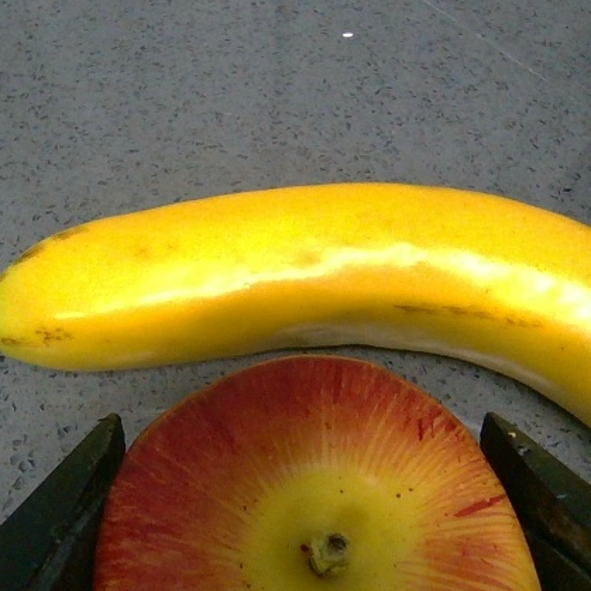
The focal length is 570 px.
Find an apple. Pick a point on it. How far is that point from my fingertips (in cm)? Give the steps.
Where the fingertips would meet: at (290, 426), depth ~ 10.2 cm
Apple: at (316, 516), depth ~ 7.1 cm
Forward = object depth - fingertip depth = 7.1 - 10.2 = -3.1 cm
Right of the fingertips ~ 0.1 cm
Down from the fingertips ~ 0.5 cm
Total distance = sqrt(forward**2 + right**2 + down**2) = sqrt((-3.1)**2 + 0.1**2 + 0.5**2) = 3.1 cm
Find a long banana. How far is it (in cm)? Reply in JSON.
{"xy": [354, 278], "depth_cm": 12.9}
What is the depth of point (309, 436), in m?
0.07
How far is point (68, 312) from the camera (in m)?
0.13
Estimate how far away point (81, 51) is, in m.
0.23
